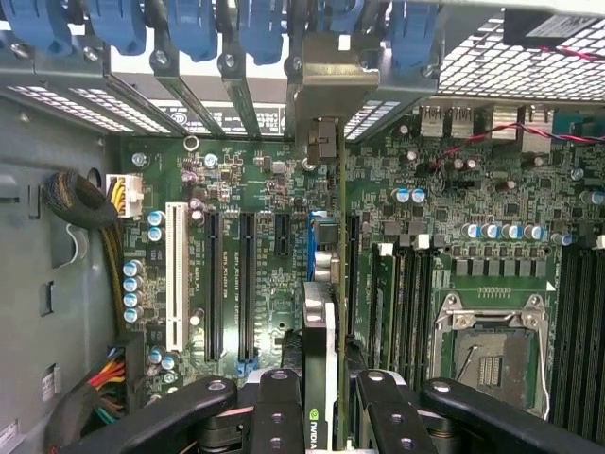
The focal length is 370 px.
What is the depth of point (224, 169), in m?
0.221
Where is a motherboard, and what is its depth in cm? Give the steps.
Position in the image: (458, 236)
Endpoints: (125, 245), (560, 266)
Size in pixels = √((560 - 125)² + (266 - 245)²) = 436 px
True size ≈ 27.3 cm
Depth = focal length × true size / size in pixels = 370 × 27.3 / 436 = 23.2 cm
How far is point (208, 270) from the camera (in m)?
0.223
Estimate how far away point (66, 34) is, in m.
0.103
